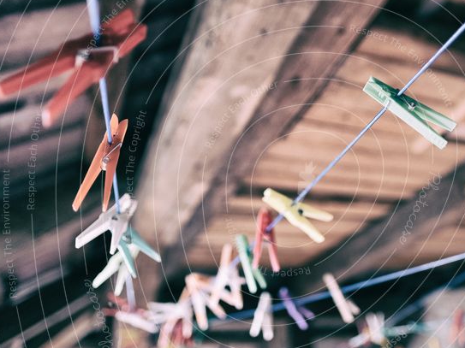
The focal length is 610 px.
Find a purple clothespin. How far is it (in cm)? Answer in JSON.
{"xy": [295, 309], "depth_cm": 86.9}
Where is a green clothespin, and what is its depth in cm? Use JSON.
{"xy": [410, 111], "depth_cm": 36.9}
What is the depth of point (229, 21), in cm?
39.1
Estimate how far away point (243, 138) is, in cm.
44.5
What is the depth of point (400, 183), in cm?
62.1
